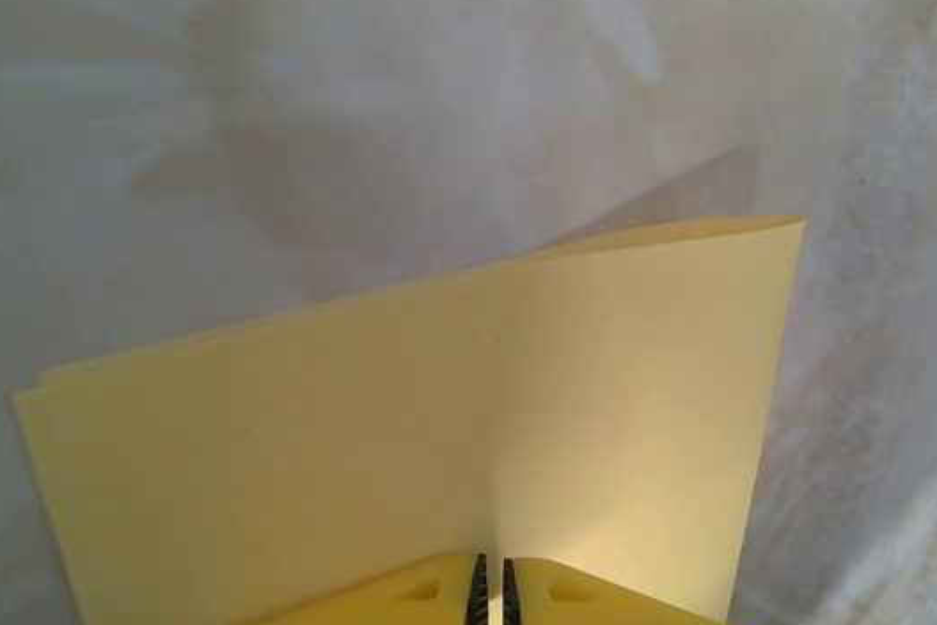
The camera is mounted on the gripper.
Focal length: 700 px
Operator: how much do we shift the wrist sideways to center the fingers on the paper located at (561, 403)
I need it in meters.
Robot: right by 0.009 metres
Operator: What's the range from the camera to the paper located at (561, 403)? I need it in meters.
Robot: about 0.094 metres
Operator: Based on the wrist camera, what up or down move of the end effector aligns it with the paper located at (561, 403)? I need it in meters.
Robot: up by 0.022 metres
